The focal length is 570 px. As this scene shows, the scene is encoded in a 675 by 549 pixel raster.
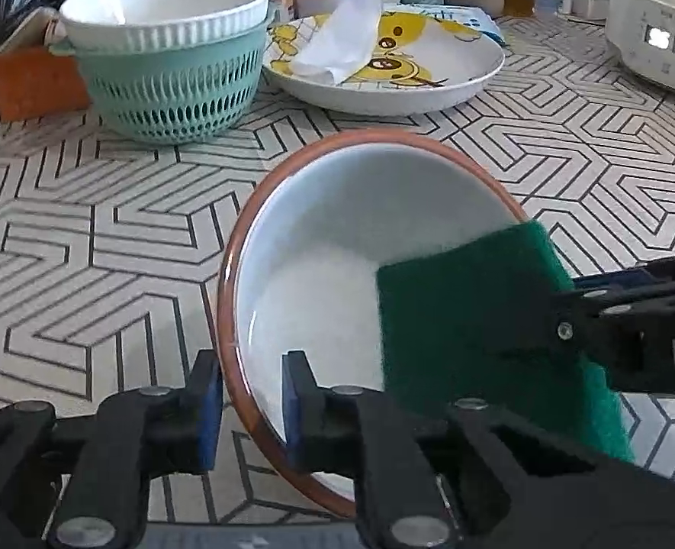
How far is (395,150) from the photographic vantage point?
0.577 ft

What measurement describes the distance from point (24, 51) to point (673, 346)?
18.28 inches

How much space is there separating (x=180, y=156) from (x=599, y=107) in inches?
13.48

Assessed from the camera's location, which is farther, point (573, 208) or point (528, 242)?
point (573, 208)

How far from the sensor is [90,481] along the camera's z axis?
0.069m

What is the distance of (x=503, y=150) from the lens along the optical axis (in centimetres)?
37.2

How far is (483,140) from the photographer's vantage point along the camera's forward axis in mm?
382

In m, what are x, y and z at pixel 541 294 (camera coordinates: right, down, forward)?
(0.063, 0.007, 0.166)

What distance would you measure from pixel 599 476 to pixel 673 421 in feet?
0.573

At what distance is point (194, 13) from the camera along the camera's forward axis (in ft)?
1.266

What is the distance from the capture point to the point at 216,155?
1.189ft

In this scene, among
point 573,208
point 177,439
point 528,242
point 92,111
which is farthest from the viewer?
point 92,111

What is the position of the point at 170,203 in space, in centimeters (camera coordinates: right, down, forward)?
(-9.8, -4.2, 32.4)

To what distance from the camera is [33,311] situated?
9.95 inches

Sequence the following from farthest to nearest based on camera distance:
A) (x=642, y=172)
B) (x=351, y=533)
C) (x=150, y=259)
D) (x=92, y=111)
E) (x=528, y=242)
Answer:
(x=92, y=111) → (x=642, y=172) → (x=150, y=259) → (x=528, y=242) → (x=351, y=533)

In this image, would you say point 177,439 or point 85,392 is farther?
point 85,392

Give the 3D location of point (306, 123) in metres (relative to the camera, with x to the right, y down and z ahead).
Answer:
(-0.021, -0.109, 0.401)

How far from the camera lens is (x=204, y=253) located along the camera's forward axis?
289 mm

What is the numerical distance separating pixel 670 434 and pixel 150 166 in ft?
1.095

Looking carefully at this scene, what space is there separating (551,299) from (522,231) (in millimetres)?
27

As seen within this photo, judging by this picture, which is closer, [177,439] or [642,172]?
[177,439]

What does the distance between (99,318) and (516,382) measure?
0.187 m

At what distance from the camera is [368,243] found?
7.34 inches
